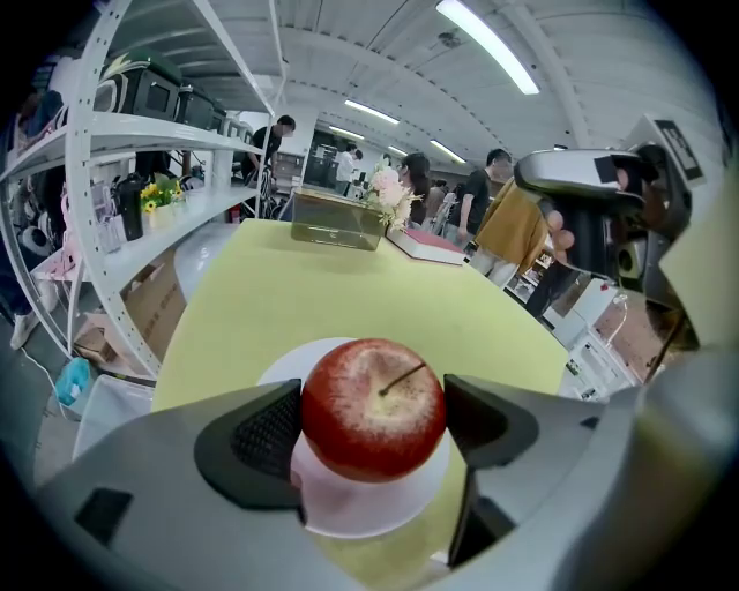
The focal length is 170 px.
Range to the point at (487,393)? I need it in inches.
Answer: 2.7 inches
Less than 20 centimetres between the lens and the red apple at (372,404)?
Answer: Yes
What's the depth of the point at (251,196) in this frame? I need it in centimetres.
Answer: 131.9 centimetres
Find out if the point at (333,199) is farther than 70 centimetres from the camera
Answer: No
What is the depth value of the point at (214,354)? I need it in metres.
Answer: 0.118 metres
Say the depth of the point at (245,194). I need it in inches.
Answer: 47.6 inches
